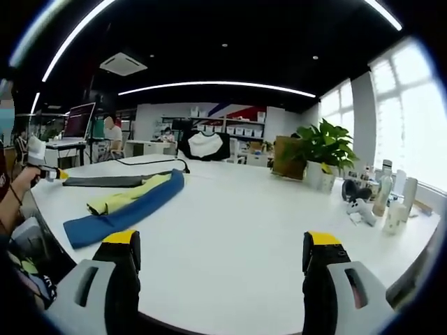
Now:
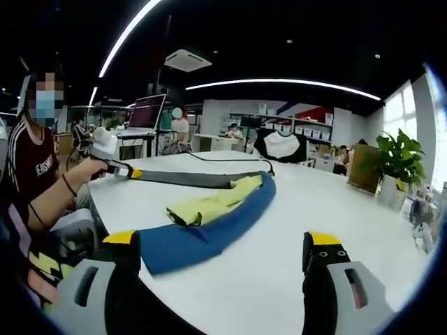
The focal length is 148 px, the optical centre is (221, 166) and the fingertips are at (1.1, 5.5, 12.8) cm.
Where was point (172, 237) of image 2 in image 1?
[89, 224]
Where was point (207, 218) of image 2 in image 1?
[113, 207]
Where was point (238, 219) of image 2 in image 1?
[140, 208]
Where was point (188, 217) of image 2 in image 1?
[99, 208]
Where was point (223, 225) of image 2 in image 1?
[127, 213]
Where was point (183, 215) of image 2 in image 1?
[96, 207]
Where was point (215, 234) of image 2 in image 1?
[120, 220]
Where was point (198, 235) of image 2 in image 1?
[107, 221]
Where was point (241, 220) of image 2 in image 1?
[142, 209]
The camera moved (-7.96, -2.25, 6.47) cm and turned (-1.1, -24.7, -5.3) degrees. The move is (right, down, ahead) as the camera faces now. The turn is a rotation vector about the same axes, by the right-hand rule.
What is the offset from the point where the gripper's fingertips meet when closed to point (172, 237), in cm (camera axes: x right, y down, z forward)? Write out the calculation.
Same point in image 1: (89, 224)
Lens distortion: too large to triangulate
Estimated depth ≈ 18.6 cm
Right of the camera ≈ -7.1 cm
Down from the camera ≈ 10.2 cm
Offset = (right, down, depth) − fingertips = (-7.1, 10.2, 18.6) − (1.1, 5.5, 12.8) = (-8.2, 4.7, 5.8) cm
Is that point where the fingertips would close? no
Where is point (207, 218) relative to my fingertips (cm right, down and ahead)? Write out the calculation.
Same point in image 1: (113, 207)
Lens distortion: too large to triangulate
Estimated depth ≈ 22.4 cm
Right of the camera ≈ -2.2 cm
Down from the camera ≈ 8.2 cm
Offset = (right, down, depth) − fingertips = (-2.2, 8.2, 22.4) − (1.1, 5.5, 12.8) = (-3.3, 2.7, 9.6) cm
Is that point where the fingertips would close? no
